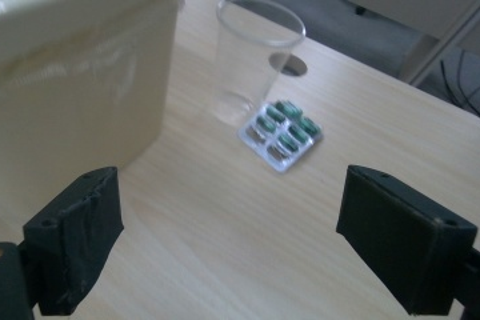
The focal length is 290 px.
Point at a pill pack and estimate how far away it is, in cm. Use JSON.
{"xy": [279, 132], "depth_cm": 26.8}
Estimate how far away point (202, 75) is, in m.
0.32
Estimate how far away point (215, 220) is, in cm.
22.2
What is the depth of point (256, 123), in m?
0.28
